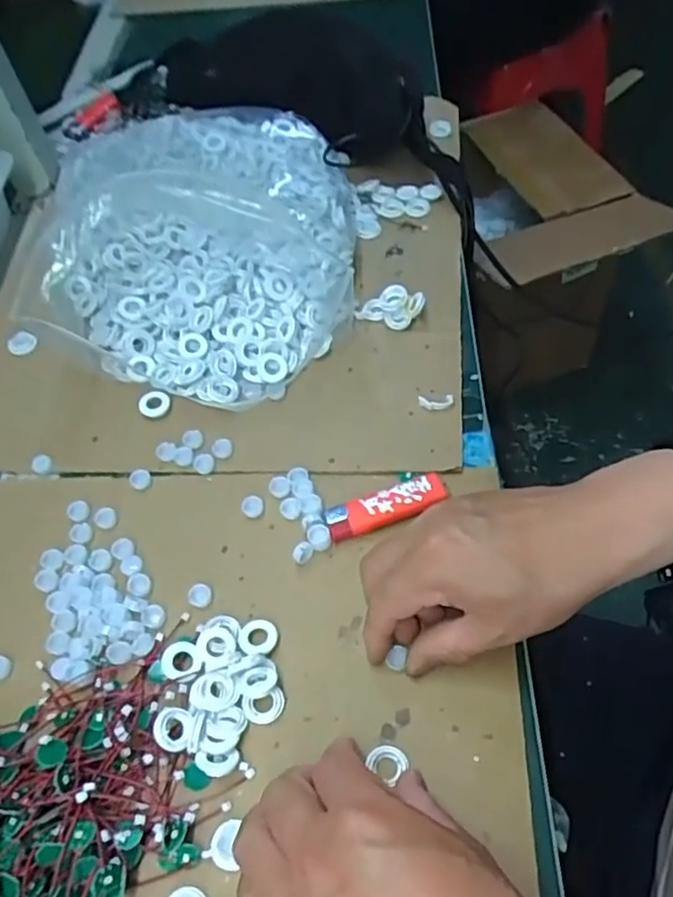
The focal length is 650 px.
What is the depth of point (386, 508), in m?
0.420
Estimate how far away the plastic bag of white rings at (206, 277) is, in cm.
55.0
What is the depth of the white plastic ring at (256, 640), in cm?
38.6
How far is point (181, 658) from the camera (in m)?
0.374
